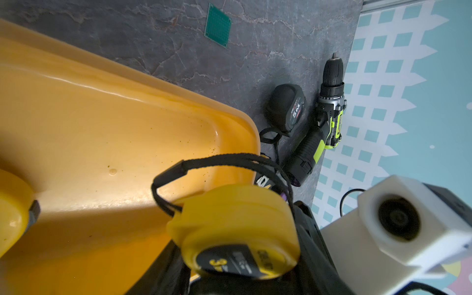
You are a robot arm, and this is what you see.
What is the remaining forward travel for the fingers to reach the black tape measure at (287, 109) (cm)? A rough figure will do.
17 cm
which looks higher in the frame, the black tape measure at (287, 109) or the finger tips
the black tape measure at (287, 109)
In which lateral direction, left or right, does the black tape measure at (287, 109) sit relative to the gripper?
right
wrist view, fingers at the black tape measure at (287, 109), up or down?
up
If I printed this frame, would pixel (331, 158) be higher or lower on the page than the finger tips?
higher
